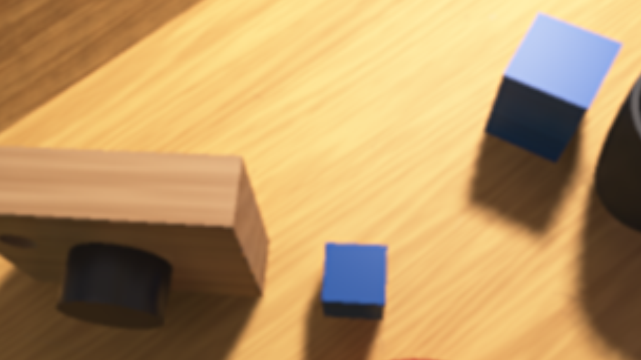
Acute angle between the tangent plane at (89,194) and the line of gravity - 90°
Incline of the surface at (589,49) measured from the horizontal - 0°
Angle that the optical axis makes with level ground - 64°
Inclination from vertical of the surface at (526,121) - 0°
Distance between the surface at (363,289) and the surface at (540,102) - 0.105m
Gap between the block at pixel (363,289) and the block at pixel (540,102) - 0.080m
